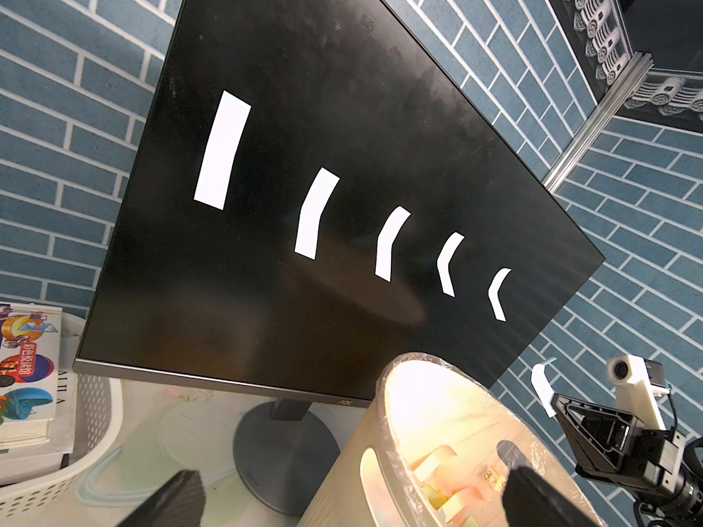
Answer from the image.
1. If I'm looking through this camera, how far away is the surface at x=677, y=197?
The depth is 66.4 cm.
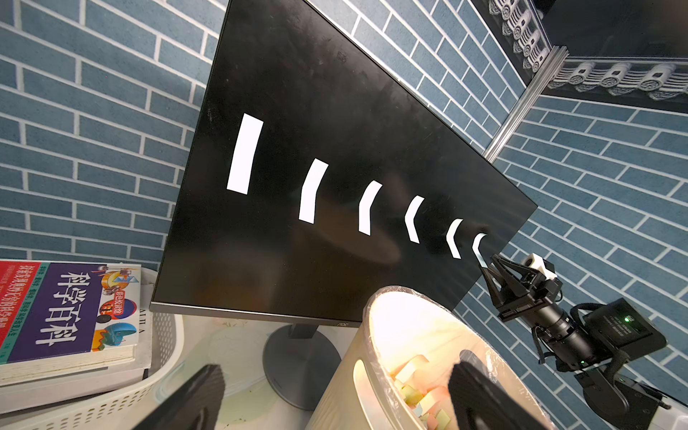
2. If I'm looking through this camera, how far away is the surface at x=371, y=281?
The depth is 44.0 cm.
